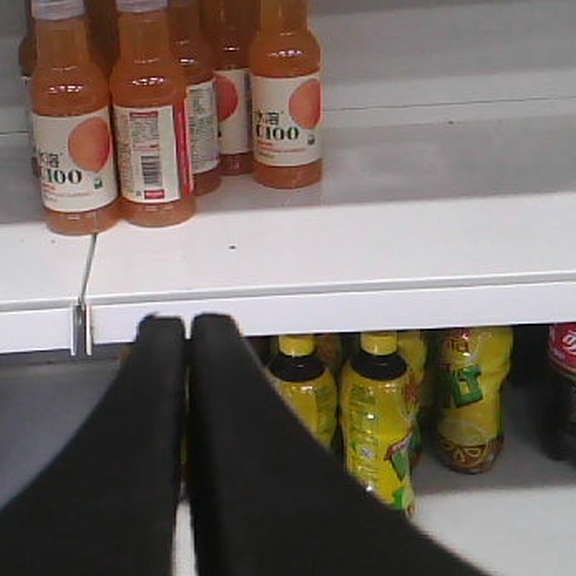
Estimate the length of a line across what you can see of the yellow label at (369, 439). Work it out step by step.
Real size ≈ 5.5 cm
Edges: (344, 439), (410, 439)
Apparent size = 410 - 344 = 66 px
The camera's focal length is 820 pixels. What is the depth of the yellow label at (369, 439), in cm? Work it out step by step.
Depth = focal length × real size / apparent size = 820 × 5.5 / 66 = 68.3 cm
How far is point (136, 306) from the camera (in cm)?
58.2
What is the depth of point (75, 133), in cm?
64.7
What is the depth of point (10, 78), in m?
0.880
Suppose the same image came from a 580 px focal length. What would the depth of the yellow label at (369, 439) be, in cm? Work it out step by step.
Depth = focal length × real size / apparent size = 580 × 5.5 / 66 = 48.3 cm
